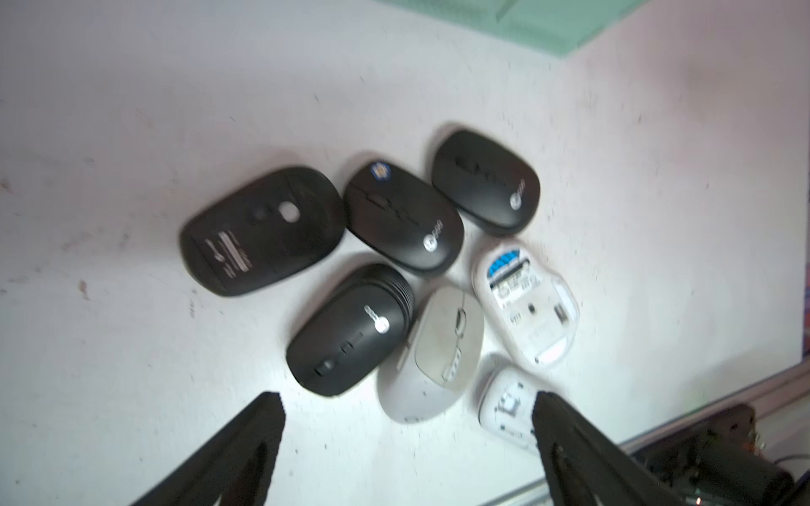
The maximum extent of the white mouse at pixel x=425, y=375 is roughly eleven centimetres.
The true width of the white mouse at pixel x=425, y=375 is six centimetres.
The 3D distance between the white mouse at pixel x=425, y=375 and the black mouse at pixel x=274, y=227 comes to thirteen centimetres.
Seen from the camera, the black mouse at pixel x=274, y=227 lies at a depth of seventeen centimetres.
